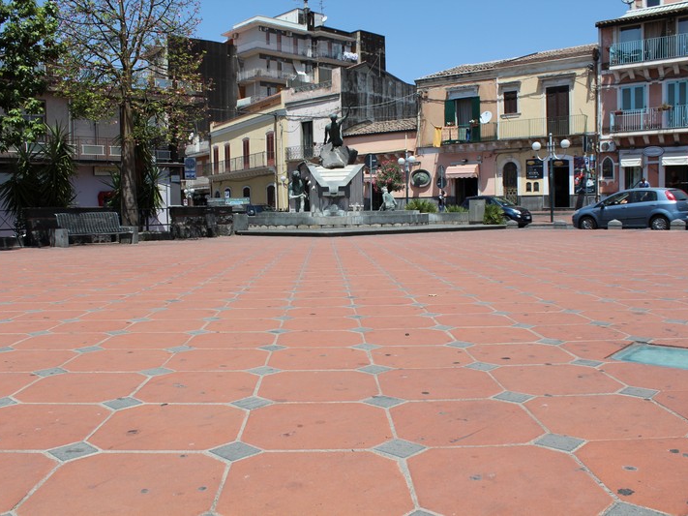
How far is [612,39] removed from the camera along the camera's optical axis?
107 ft

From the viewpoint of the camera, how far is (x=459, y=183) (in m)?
37.7

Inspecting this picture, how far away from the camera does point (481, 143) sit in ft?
118

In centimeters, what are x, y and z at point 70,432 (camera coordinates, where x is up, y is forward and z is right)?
(-73, 272, -114)

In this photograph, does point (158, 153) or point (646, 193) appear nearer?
point (646, 193)

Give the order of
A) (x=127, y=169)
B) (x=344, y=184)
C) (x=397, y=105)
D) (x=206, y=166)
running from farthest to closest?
(x=206, y=166) → (x=397, y=105) → (x=344, y=184) → (x=127, y=169)

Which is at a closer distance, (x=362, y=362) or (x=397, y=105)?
(x=362, y=362)

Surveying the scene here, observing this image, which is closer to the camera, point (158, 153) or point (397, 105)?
point (158, 153)

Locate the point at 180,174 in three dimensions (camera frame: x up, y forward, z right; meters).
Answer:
(4.04, 31.71, -7.93)

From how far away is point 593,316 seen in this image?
5.11 meters

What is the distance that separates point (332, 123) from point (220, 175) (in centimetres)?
2954

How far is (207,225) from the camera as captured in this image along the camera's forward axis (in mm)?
20910

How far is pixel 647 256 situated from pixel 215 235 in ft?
46.2

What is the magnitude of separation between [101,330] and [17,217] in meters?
14.3

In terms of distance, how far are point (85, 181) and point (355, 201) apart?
42.8ft

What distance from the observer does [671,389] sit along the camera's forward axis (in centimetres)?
319

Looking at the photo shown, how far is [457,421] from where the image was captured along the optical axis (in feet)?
9.24

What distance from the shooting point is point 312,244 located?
51.7 ft

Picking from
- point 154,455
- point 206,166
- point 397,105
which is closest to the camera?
point 154,455

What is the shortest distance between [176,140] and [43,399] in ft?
53.2

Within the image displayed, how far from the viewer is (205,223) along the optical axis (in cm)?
2086

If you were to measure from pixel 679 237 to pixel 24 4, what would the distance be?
1612cm

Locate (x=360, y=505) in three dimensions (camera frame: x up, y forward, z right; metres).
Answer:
(-0.78, 2.06, 0.05)
